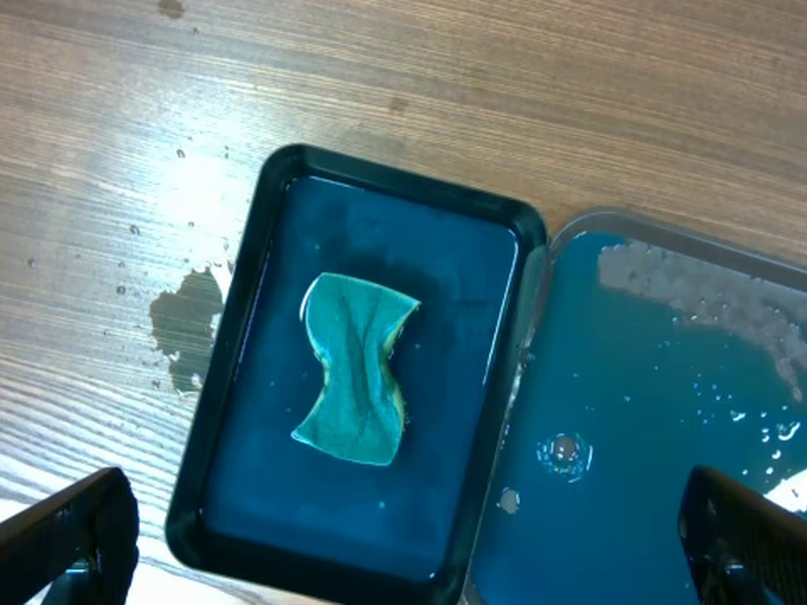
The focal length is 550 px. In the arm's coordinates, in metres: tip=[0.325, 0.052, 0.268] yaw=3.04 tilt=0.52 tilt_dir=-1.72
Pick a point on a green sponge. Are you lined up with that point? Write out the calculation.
Green sponge: pixel (353, 311)
Where the gripper would land: (397, 384)
Offset right in the image ≈ -0.027 m
Offset up in the image ≈ 0.047 m
Image right, in the arm's axes = (cos(yaw), sin(yaw)) = (cos(3.04), sin(3.04)) = (-0.995, 0.101)
Image up, in the arm's axes = (-sin(yaw), cos(yaw)) = (-0.101, -0.995)
Move = offset right × image right + offset up × image up = -0.027 × (-0.995, 0.101) + 0.047 × (-0.101, -0.995) = (0.022, -0.049) m
New position = tip + move = (0.325, 0.052) + (0.022, -0.049) = (0.347, 0.003) m
Distance to move = √(0.022² + (-0.049)²) = 0.054 m
Lined up (within 0.02 m)? 0.054 ≥ 0.02, so no
